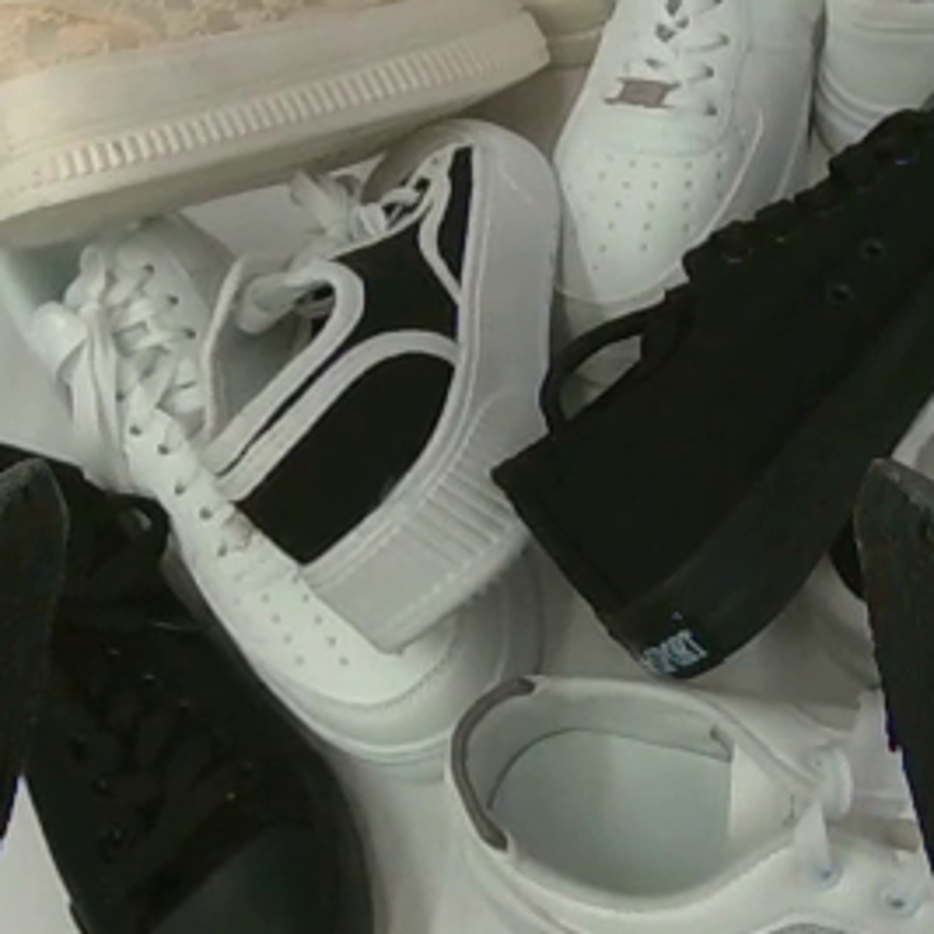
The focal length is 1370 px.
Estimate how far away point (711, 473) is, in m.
0.34
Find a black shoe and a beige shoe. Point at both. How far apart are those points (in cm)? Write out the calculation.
Black shoe: at (201, 830), depth ≈ 40.8 cm
Beige shoe: at (183, 78), depth ≈ 43.6 cm
Offset across the image ≈ 23.0 cm
Depth offset = 43.6 - 40.8 = 2.8 cm
Straight-line distance = sqrt(offset across the image^2 + depth offset^2) = sqrt(23.0^2 + 2.8^2) = 23.2 cm
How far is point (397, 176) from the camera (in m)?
0.50
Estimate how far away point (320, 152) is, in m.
0.47
